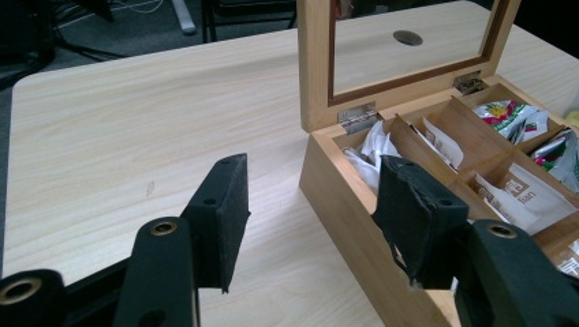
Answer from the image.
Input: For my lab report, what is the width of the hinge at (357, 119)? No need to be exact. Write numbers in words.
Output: Eighteen millimetres
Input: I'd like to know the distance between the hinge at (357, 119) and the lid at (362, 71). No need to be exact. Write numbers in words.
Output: Forty-one millimetres
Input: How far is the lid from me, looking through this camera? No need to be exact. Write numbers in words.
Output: Two hundred forty-eight millimetres
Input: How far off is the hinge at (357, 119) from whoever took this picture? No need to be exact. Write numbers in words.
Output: Two hundred forty-four millimetres
